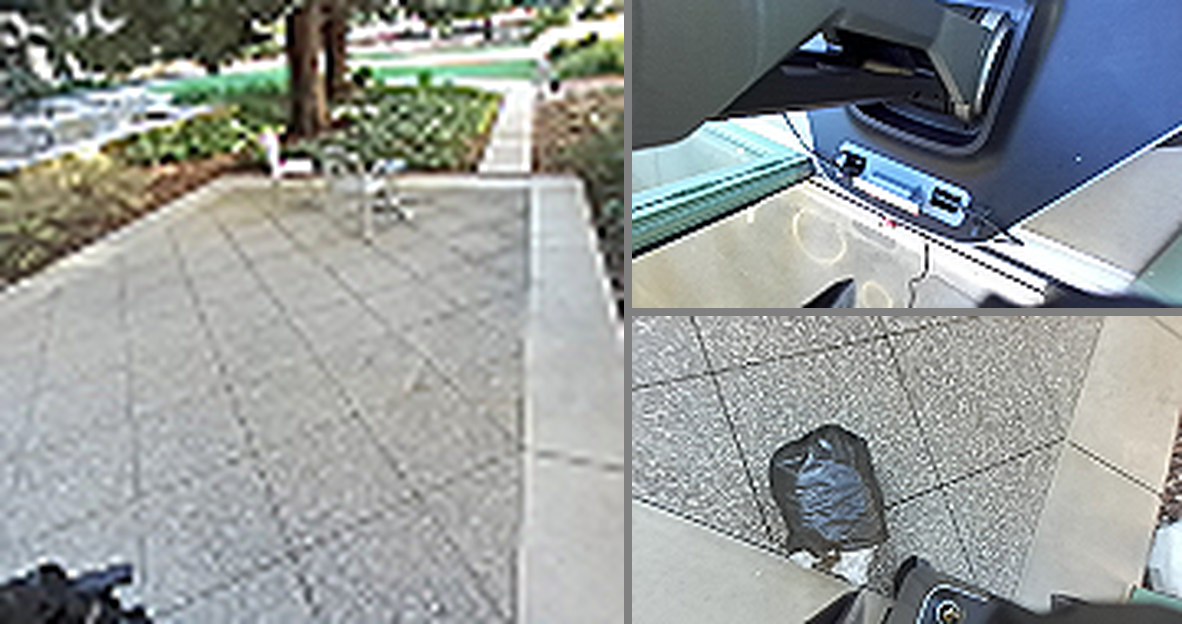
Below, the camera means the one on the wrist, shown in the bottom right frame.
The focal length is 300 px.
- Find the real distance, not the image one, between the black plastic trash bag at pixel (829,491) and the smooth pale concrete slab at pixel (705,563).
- About 447 mm.
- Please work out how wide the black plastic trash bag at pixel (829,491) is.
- About 232 mm.
